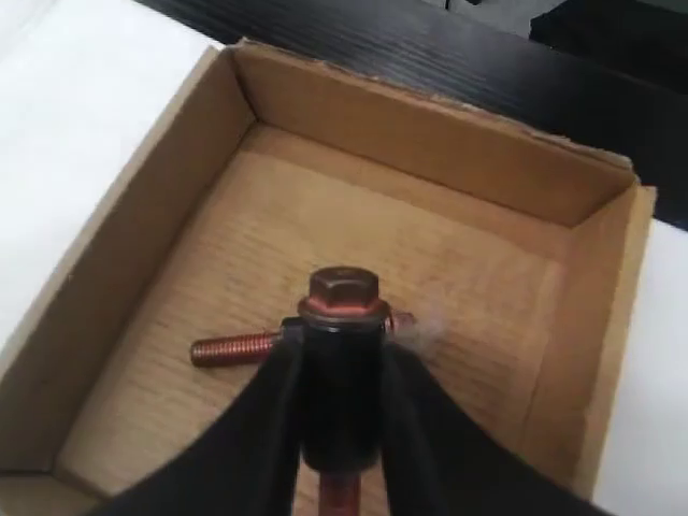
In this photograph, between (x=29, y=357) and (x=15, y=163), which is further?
(x=15, y=163)

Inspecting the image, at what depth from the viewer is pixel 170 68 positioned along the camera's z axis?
0.27 metres

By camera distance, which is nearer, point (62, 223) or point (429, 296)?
point (429, 296)

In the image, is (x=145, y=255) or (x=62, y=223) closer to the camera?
(x=145, y=255)

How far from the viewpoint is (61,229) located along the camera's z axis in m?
0.23

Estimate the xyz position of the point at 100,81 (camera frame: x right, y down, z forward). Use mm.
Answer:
(-123, -78, 268)

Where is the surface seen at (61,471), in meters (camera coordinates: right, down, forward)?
(-0.101, 0.084, 0.190)

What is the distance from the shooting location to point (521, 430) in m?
0.19

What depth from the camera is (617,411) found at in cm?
19.2

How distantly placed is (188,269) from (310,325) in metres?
0.13

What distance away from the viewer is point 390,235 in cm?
22.5

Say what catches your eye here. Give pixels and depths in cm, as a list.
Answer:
- cardboard box (430, 141): 21.5 cm

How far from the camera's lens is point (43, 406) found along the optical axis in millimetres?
175

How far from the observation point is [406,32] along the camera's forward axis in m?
0.28

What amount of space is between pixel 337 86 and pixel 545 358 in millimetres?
132

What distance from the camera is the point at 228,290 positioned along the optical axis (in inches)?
8.56

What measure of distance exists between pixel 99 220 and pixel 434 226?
0.13 m

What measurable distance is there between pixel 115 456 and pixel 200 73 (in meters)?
0.15
